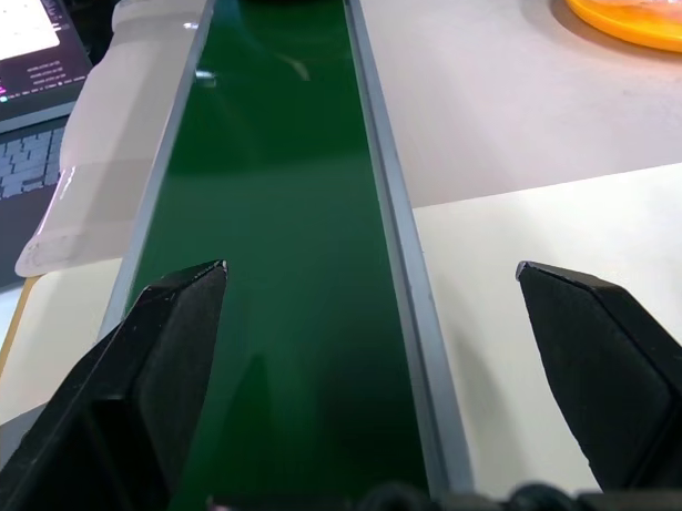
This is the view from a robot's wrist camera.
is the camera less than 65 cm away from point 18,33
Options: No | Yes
Yes

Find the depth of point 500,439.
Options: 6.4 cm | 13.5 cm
13.5 cm

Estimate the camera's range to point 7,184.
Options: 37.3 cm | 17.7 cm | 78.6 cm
37.3 cm

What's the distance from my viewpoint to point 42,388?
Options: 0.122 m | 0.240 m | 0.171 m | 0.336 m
0.171 m

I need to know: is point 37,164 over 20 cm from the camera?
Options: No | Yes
Yes

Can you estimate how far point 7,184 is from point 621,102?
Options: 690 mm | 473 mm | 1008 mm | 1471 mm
473 mm

